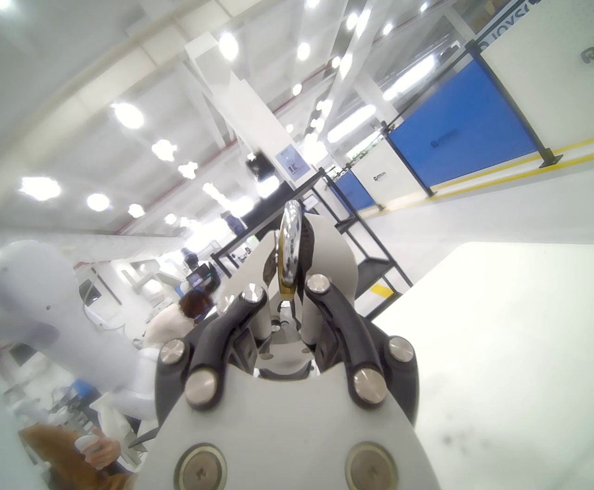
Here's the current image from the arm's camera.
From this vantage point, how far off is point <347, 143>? About 20.8 feet
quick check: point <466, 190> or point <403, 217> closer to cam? Point <466, 190>
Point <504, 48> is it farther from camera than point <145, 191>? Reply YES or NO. NO
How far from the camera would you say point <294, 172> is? About 11.7 feet
